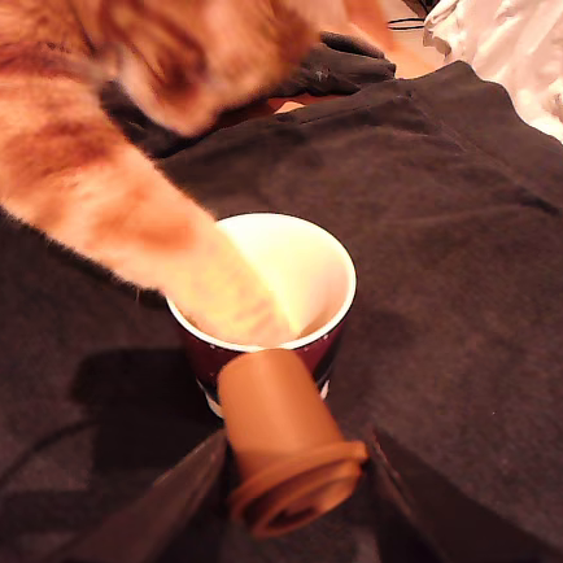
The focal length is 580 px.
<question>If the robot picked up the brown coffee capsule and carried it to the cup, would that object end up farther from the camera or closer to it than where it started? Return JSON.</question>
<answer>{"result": "farther"}</answer>
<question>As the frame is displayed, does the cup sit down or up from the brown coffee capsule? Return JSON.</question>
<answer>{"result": "up"}</answer>
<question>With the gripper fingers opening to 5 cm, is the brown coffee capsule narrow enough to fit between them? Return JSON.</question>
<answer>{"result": true}</answer>
